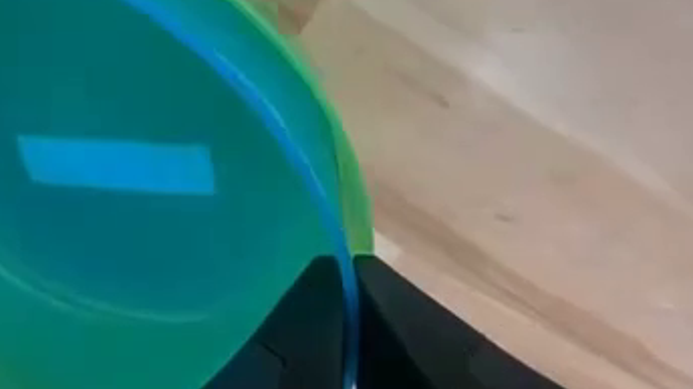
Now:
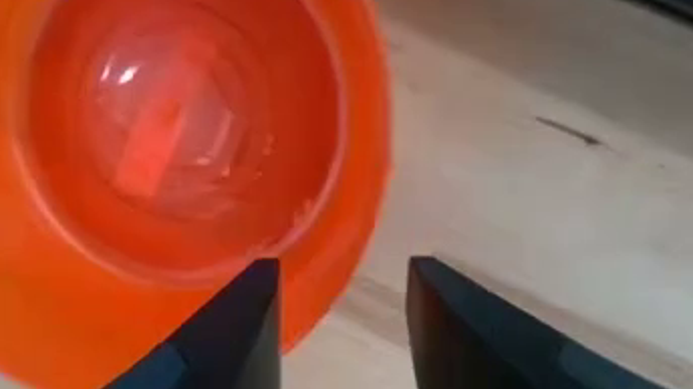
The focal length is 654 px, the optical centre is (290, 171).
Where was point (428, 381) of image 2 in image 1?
on the gripper
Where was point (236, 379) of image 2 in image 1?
on the gripper
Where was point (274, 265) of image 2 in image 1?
on the gripper
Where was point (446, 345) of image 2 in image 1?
on the gripper
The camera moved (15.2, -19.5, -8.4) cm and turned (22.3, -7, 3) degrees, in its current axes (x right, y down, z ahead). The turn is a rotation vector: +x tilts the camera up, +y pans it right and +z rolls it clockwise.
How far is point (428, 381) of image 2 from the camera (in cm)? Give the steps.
In image 1: it moves with the camera, so can't triangulate
Depth ≈ 9.3 cm
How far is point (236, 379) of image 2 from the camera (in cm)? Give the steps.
In image 1: it moves with the camera, so can't triangulate
Depth ≈ 6.5 cm
